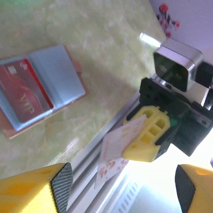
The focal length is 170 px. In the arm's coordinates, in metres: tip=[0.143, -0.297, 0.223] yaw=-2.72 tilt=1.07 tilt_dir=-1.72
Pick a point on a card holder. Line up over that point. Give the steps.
Card holder: pixel (46, 84)
Where the gripper would land: (17, 160)
Gap right in the picture ≈ 0.017 m
Gap up in the picture ≈ 0.118 m
Picture right, in the arm's axes = (cos(yaw), sin(yaw)) = (cos(-2.72), sin(-2.72)) = (-0.912, -0.409)
Picture up, in the arm's axes = (-sin(yaw), cos(yaw)) = (0.409, -0.912)
Move = gap right × picture right + gap up × picture up = 0.017 × (-0.912, -0.409) + 0.118 × (0.409, -0.912) = (0.033, -0.115) m
New position = tip + move = (0.143, -0.297) + (0.033, -0.115) = (0.176, -0.412) m
Length of the move = √(0.033² + (-0.115)²) = 0.120 m
Lined up before the move (within 0.02 m)? 0.120 ≥ 0.02, so no
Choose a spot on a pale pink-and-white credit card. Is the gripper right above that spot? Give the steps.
Pale pink-and-white credit card: pixel (113, 155)
Where the gripper would land: (17, 160)
Gap right in the picture ≈ 0.045 m
Gap up in the picture ≈ 0.006 m
Picture right, in the arm's axes = (cos(yaw), sin(yaw)) = (cos(-2.72), sin(-2.72)) = (-0.912, -0.409)
Picture up, in the arm's axes = (-sin(yaw), cos(yaw)) = (0.409, -0.912)
Move = gap right × picture right + gap up × picture up = 0.045 × (-0.912, -0.409) + 0.006 × (0.409, -0.912) = (-0.039, -0.024) m
New position = tip + move = (0.143, -0.297) + (-0.039, -0.024) = (0.104, -0.321) m
Length of the move = √((-0.039)² + (-0.024)²) = 0.046 m
Lined up (within 0.02 m)? 0.046 ≥ 0.02, so no
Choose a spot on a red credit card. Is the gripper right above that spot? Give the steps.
Red credit card: pixel (21, 91)
Where the gripper would land: (17, 160)
Gap right in the picture ≈ -0.016 m (measured in the arm's xy plane; from this camera angle, the point appears right of the landing spot)
Gap up in the picture ≈ 0.096 m
Picture right, in the arm's axes = (cos(yaw), sin(yaw)) = (cos(-2.72), sin(-2.72)) = (-0.912, -0.409)
Picture up, in the arm's axes = (-sin(yaw), cos(yaw)) = (0.409, -0.912)
Move = gap right × picture right + gap up × picture up = -0.016 × (-0.912, -0.409) + 0.096 × (0.409, -0.912) = (0.054, -0.081) m
New position = tip + move = (0.143, -0.297) + (0.054, -0.081) = (0.197, -0.378) m
Length of the move = √(0.054² + (-0.081)²) = 0.097 m
Lined up (within 0.02 m)? 0.097 ≥ 0.02, so no
